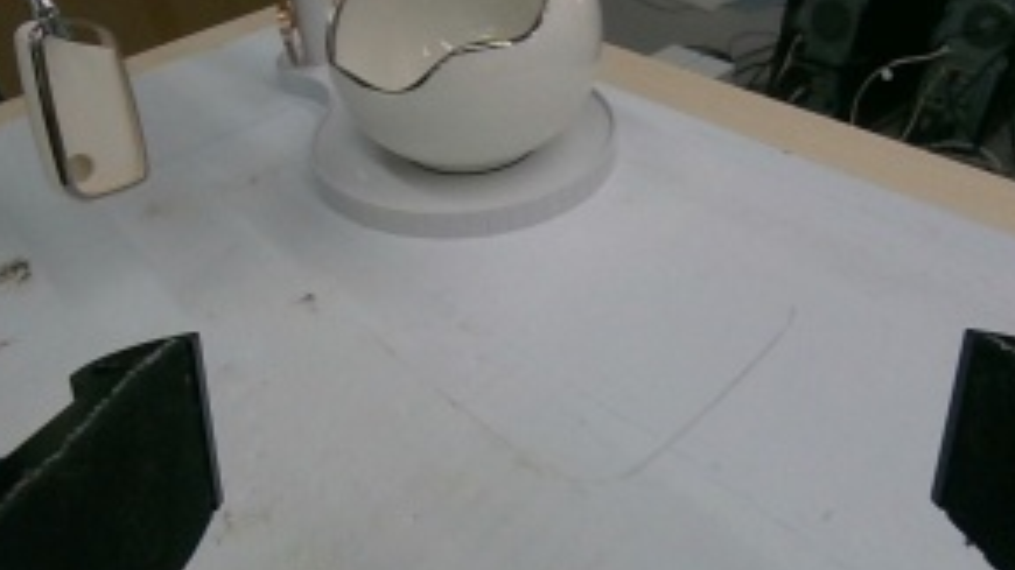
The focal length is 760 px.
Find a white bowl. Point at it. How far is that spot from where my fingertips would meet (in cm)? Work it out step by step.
Where the fingertips would meet: at (553, 375), depth ≈ 11.2 cm
White bowl: at (460, 103), depth ≈ 32.9 cm
Forward = object depth - fingertip depth = 32.9 - 11.2 = 21.7 cm
Right of the fingertips ≈ -2.3 cm
Down from the fingertips ≈ -10.5 cm
Distance = √(forward² + right² + down²) = √(21.7² + (-2.3)² + (-10.5)²) = 24.2 cm
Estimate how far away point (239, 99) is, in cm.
49.7
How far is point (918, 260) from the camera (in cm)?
33.5
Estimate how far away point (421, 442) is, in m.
0.278
